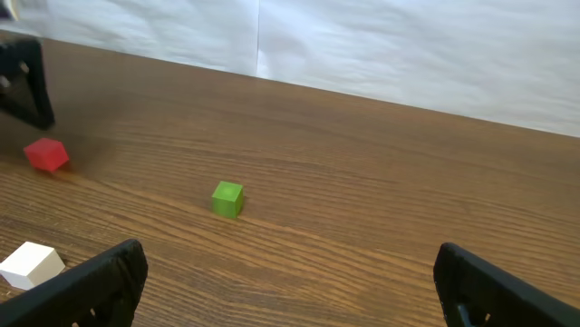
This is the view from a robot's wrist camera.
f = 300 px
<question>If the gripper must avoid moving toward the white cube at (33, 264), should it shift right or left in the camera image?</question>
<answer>Right.</answer>
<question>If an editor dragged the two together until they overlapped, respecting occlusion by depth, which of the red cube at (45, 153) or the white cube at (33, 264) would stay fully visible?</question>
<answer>The white cube.</answer>
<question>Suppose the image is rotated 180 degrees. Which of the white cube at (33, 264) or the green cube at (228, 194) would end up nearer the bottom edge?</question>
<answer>The green cube.</answer>
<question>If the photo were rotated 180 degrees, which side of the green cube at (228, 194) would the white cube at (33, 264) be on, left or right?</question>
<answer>Right.</answer>
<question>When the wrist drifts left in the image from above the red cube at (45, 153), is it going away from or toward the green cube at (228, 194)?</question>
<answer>Away from.</answer>
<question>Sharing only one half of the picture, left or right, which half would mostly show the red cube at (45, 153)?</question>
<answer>Left.</answer>
